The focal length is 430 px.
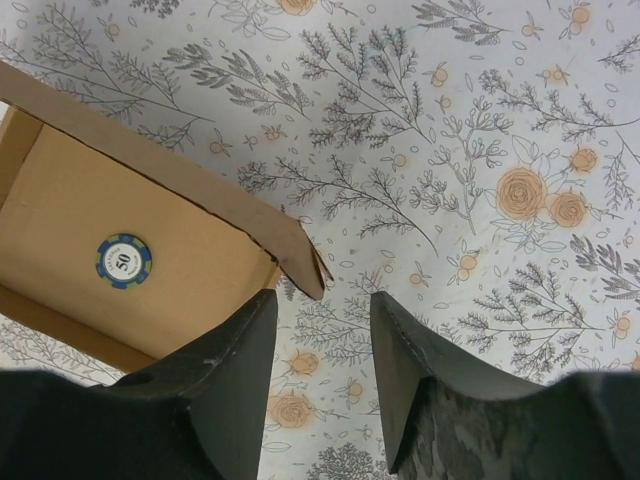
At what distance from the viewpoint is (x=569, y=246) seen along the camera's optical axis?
33.3cm

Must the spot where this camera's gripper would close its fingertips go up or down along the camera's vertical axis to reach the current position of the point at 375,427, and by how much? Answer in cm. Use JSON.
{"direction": "down", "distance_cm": 12.7}

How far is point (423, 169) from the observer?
0.32 meters

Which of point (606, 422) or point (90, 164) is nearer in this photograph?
point (606, 422)

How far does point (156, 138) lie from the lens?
31.4 cm

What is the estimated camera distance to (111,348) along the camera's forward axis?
309 mm

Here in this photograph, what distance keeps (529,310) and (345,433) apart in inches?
6.84

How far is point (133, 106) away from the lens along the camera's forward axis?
310 mm

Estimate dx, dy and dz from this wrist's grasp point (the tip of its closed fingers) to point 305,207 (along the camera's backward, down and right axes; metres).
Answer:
(-0.172, -0.044, -0.012)

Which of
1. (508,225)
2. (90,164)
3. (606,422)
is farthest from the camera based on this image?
(508,225)

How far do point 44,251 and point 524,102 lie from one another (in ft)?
1.22

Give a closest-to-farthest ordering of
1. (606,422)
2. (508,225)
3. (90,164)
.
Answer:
1. (606,422)
2. (90,164)
3. (508,225)

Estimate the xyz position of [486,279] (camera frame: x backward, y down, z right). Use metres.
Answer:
(-0.332, 0.031, 0.129)

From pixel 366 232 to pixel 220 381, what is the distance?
0.26m

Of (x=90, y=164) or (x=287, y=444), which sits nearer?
(x=90, y=164)

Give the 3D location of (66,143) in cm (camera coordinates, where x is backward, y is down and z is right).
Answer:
(-30.8, -6.9, -18.0)

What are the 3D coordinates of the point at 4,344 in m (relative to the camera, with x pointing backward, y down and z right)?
(-0.318, 0.077, -0.233)

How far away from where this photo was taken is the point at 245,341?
0.10m

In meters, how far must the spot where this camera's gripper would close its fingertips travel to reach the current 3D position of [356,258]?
0.18

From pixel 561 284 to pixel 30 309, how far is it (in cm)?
39.6

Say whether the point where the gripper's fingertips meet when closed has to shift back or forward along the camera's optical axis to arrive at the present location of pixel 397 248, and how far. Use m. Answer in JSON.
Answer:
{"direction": "forward", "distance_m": 0.178}

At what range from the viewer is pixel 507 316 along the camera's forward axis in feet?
1.10

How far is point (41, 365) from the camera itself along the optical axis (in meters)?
0.32

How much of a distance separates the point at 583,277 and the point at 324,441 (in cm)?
24.1

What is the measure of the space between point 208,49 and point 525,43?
0.766ft

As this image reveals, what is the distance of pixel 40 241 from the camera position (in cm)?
31.2
